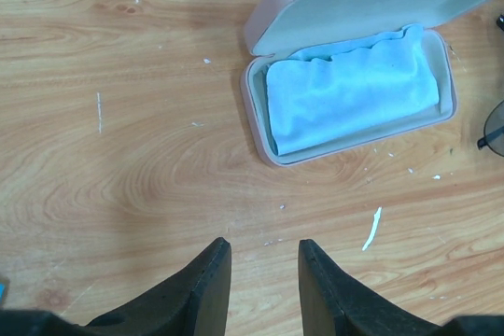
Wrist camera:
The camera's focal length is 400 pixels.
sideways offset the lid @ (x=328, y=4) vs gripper right: 3.2 centimeters
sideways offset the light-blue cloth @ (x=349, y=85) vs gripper right: 5.4 centimeters
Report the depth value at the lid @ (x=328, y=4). 21.4 centimeters
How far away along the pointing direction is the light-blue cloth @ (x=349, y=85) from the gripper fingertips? 14.6 centimeters
